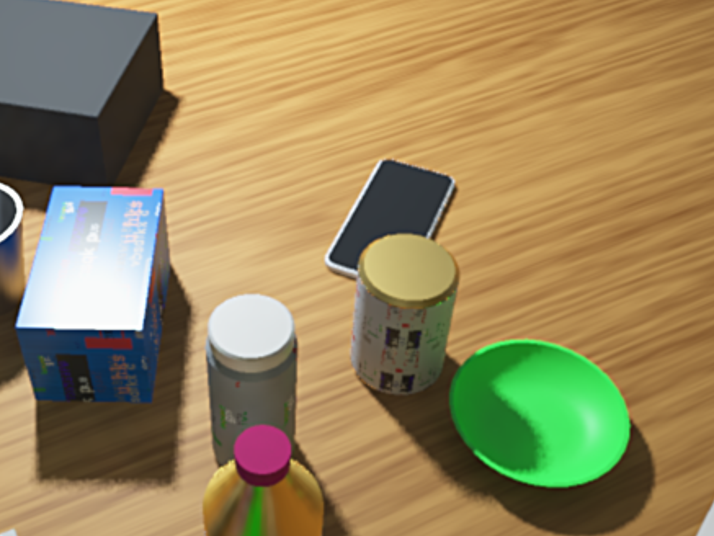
Input: The point at column 221, row 311 is how far from the camera in cm?
Output: 65.4cm
Input: Give me the range from the camera to the point at column 280, row 350. (Unit: cm)
Output: 63.6cm
Input: Need the farther of the point at column 123, row 111 and the box at column 97, row 296 from the camera.
Output: the point at column 123, row 111
Input: How far back from the lens is the point at column 428, row 192 in cm?
Output: 94.3cm
Input: What is the depth value of the point at column 80, row 82 in cm?
Output: 89.1cm
Input: Is the point at column 698, row 201 less than 200cm out from the lens?
Output: yes
Input: what depth is the point at column 46, row 15 at
(Unit: cm)
Output: 96.4cm
Input: How distant is the point at column 221, row 311 from the box at column 97, row 296 in cm?
Output: 12.2cm
